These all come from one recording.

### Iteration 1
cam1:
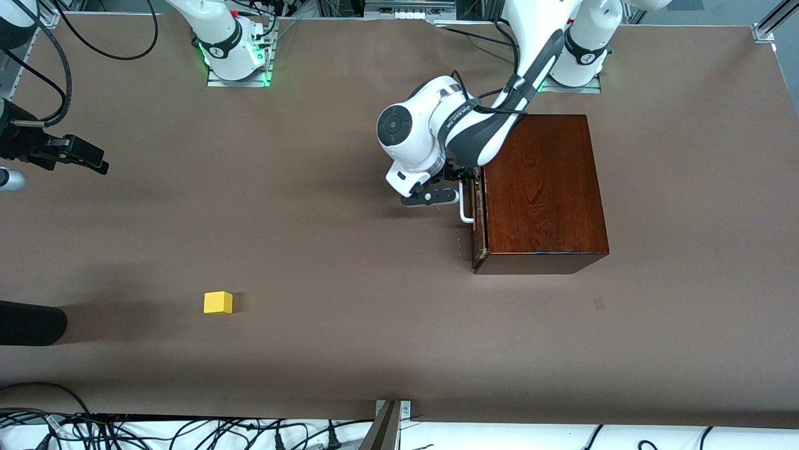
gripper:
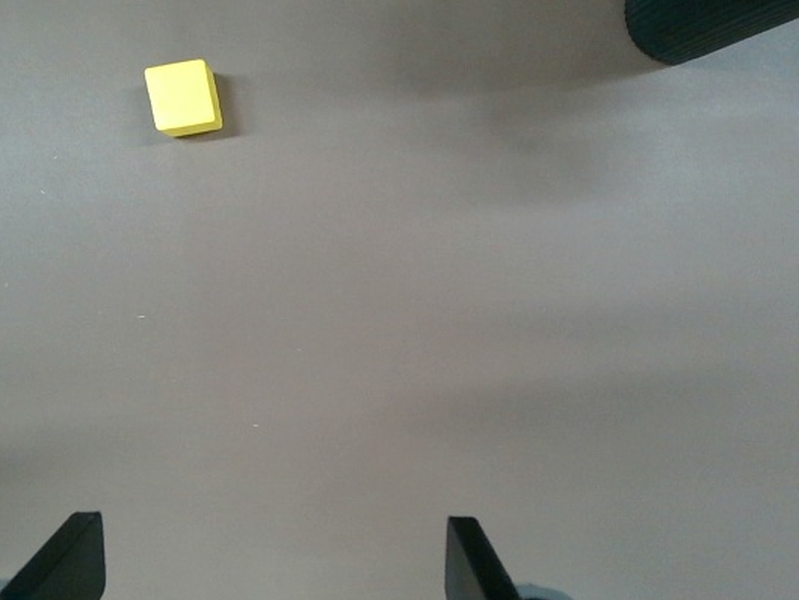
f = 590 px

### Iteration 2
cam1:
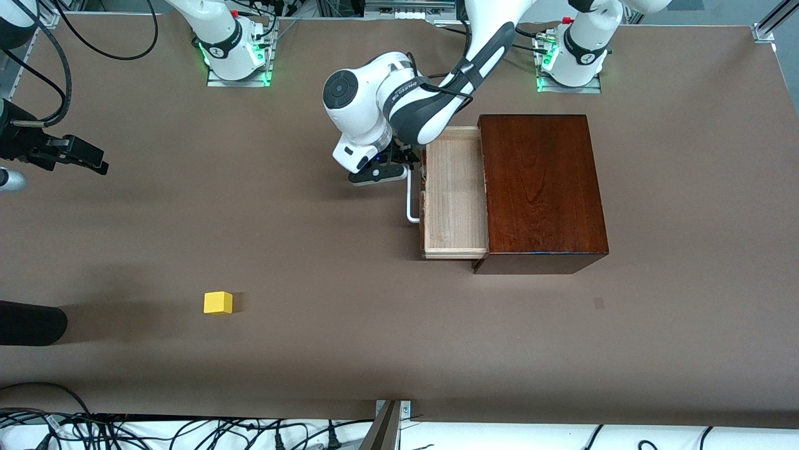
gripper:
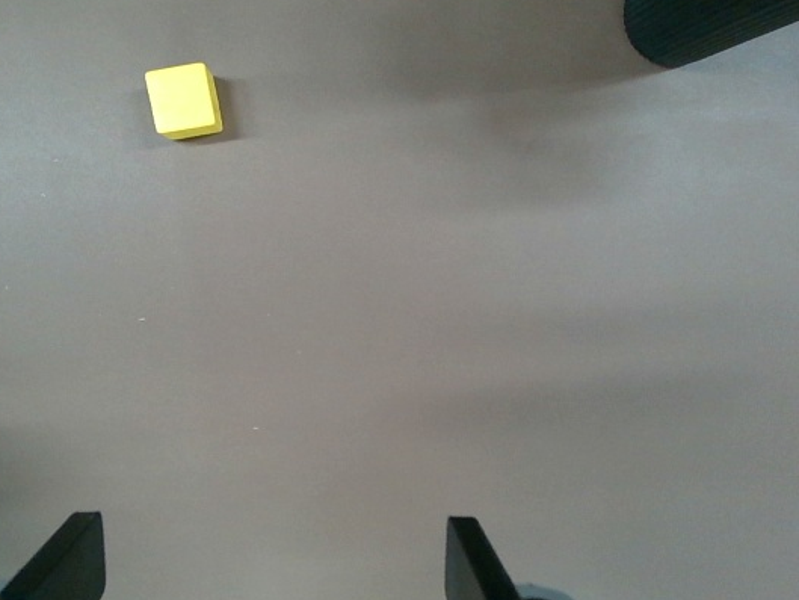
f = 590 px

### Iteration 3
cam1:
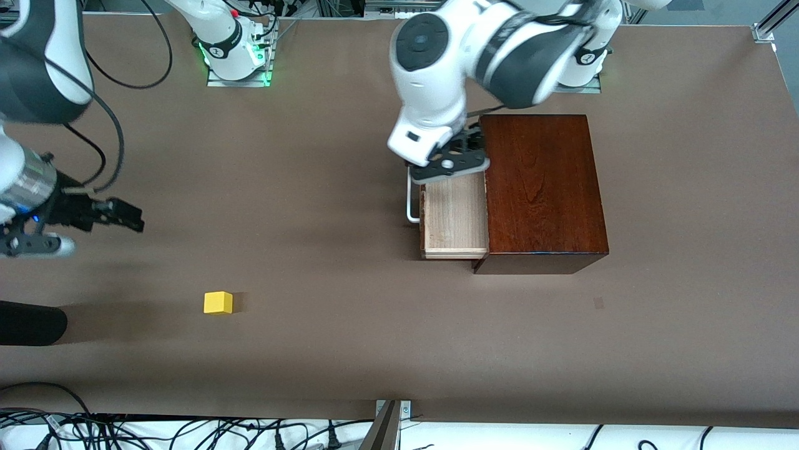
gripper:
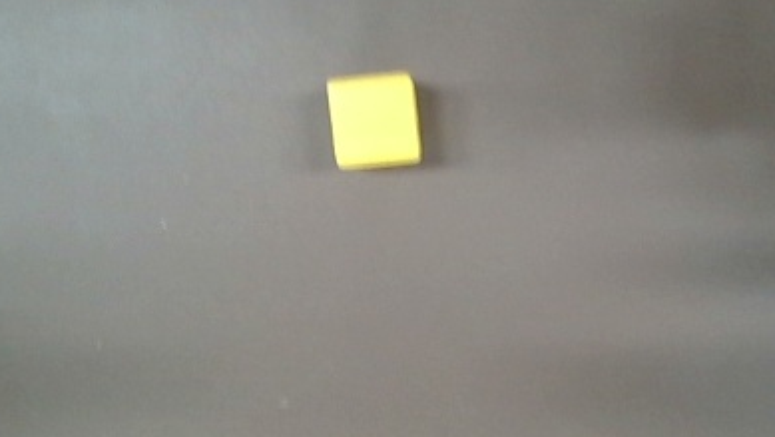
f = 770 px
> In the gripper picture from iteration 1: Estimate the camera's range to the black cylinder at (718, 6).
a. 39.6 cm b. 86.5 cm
a.
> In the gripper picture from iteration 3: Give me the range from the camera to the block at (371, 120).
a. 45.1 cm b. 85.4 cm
a.
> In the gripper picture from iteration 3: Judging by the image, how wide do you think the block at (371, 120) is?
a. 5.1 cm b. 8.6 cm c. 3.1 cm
a.
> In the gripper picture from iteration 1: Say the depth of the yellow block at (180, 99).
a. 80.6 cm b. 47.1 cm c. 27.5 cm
b.
